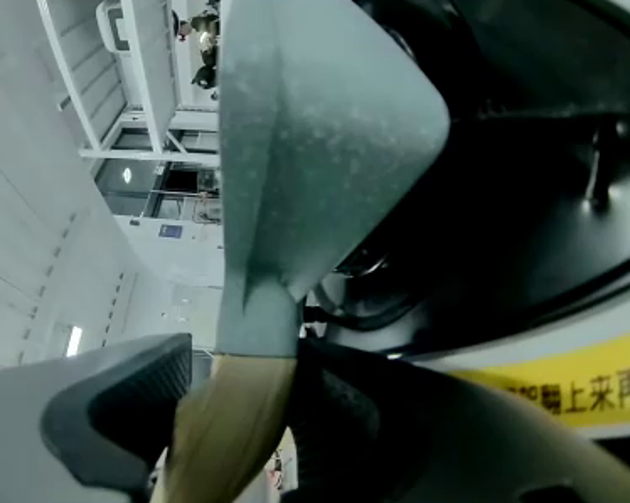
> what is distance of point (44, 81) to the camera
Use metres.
1.040 m
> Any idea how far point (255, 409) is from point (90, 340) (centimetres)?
418.7 cm
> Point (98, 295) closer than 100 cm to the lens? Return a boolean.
false
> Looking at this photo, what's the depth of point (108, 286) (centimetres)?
313.8 cm
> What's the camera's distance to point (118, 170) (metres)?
4.093 m
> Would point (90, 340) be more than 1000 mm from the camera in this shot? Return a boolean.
true
